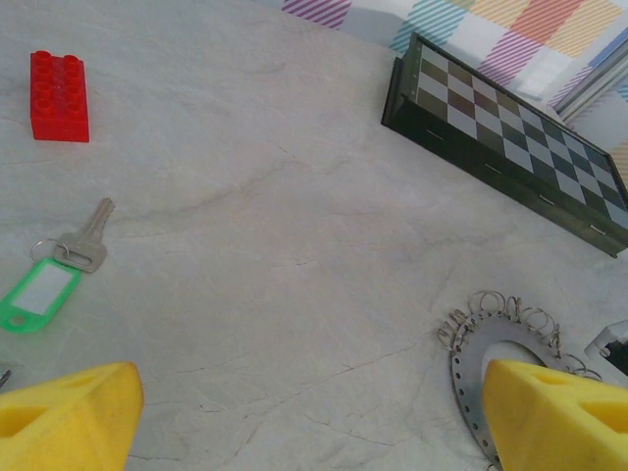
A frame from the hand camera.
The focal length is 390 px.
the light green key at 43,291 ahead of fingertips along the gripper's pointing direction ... 96 mm
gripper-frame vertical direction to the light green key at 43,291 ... down
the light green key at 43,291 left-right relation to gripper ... left
